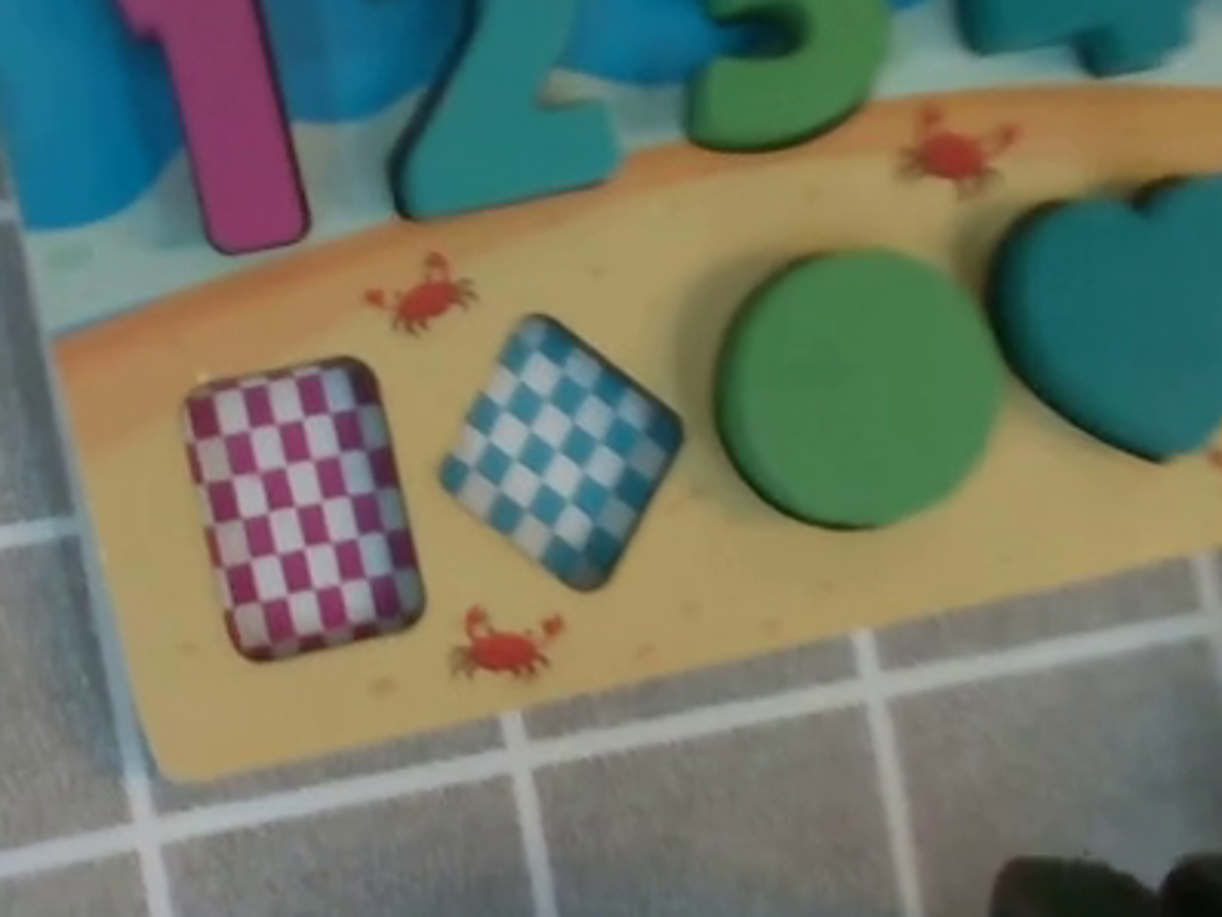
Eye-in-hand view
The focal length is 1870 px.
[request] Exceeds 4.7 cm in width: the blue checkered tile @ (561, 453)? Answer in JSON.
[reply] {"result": false}
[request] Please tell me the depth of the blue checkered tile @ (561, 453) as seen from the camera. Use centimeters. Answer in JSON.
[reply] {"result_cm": 24.0}
